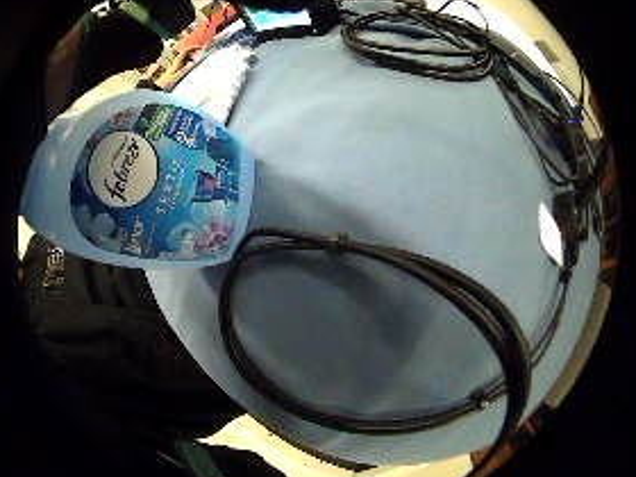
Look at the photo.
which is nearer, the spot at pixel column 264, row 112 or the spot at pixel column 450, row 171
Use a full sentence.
Of the spot at pixel column 264, row 112 and the spot at pixel column 450, row 171, the camera is closer to the spot at pixel column 450, row 171.
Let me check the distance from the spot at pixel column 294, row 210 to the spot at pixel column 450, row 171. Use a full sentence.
Measured point to point, the spot at pixel column 294, row 210 and the spot at pixel column 450, row 171 are 9.1 cm apart.
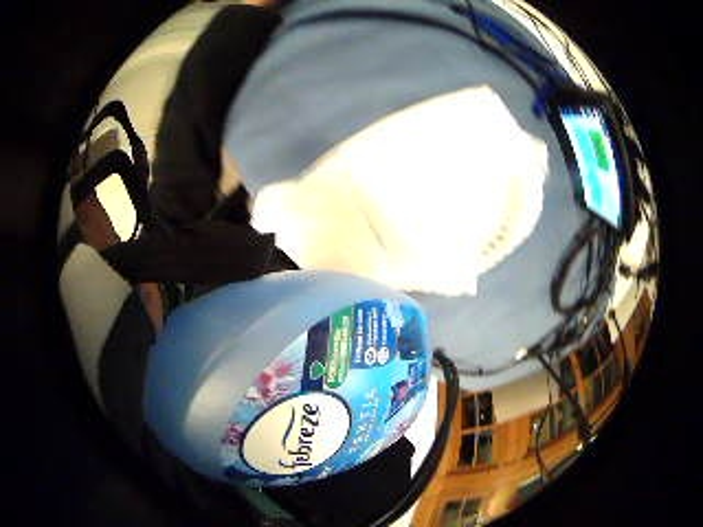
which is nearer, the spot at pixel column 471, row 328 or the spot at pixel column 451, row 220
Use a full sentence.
Of the spot at pixel column 471, row 328 and the spot at pixel column 451, row 220, the camera is closer to the spot at pixel column 451, row 220.
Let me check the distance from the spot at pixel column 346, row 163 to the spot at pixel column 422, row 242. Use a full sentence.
Measured point to point, the spot at pixel column 346, row 163 and the spot at pixel column 422, row 242 are 9.5 cm apart.
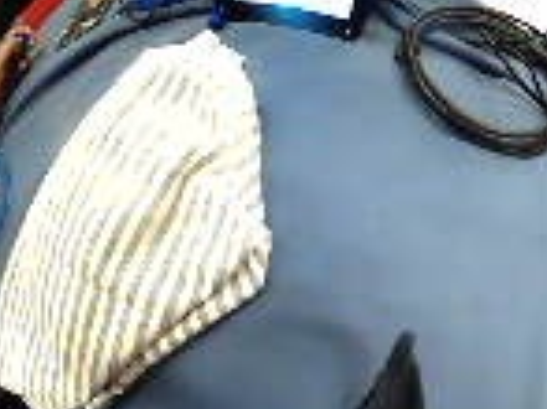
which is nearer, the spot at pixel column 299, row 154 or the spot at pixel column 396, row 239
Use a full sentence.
Of the spot at pixel column 299, row 154 and the spot at pixel column 396, row 239, the camera is closer to the spot at pixel column 396, row 239.
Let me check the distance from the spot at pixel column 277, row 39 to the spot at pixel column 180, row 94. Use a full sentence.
Measured point to point, the spot at pixel column 277, row 39 and the spot at pixel column 180, row 94 are 10.3 cm apart.
